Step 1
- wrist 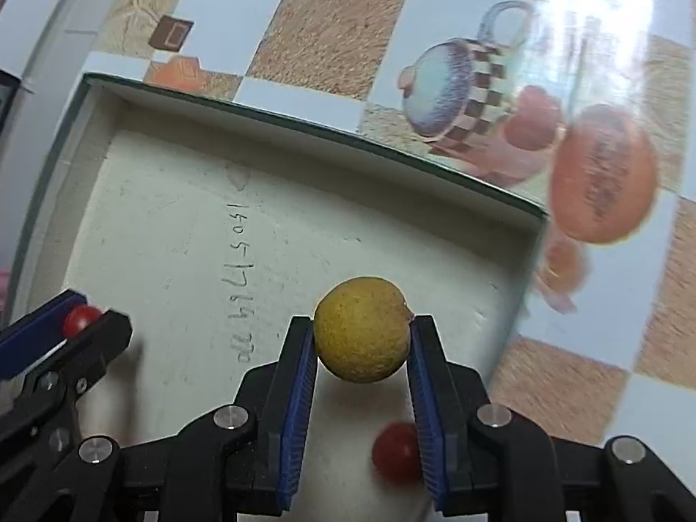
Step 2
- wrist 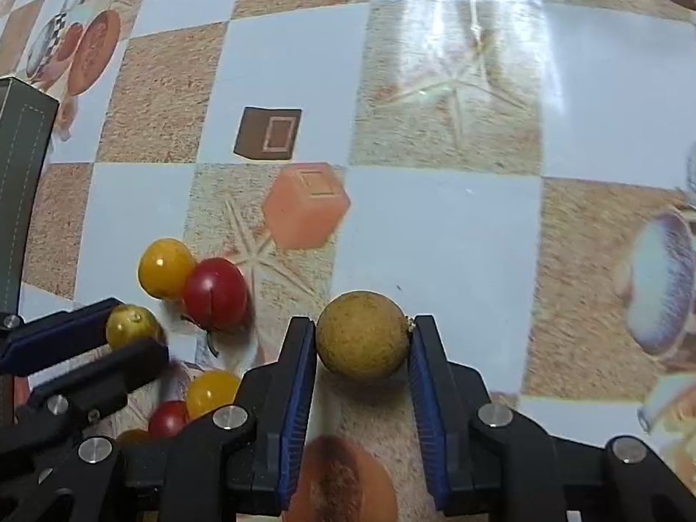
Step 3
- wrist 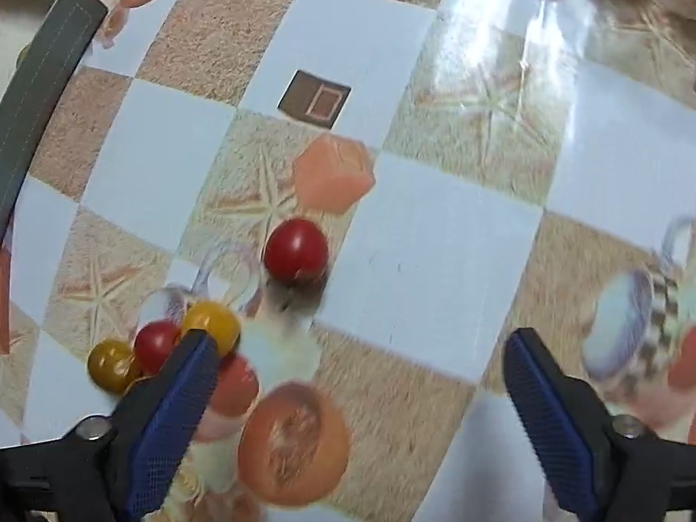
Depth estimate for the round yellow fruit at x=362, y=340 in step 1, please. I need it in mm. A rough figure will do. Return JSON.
{"estimate_mm": 106}
